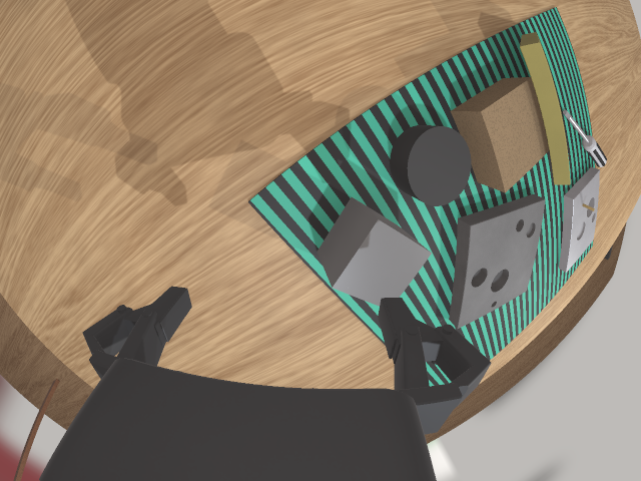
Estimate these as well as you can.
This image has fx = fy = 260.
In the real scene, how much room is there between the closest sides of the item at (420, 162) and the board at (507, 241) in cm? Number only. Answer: 3.7
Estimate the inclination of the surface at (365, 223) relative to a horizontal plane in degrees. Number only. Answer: 90
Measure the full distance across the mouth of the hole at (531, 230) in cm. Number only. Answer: 1.6
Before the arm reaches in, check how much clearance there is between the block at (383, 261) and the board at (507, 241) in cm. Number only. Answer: 5.8
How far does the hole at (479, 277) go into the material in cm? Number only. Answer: 1.0
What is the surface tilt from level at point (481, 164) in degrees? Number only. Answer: 90
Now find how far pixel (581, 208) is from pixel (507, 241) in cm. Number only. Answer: 18.0
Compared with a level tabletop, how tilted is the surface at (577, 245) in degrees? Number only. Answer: 1
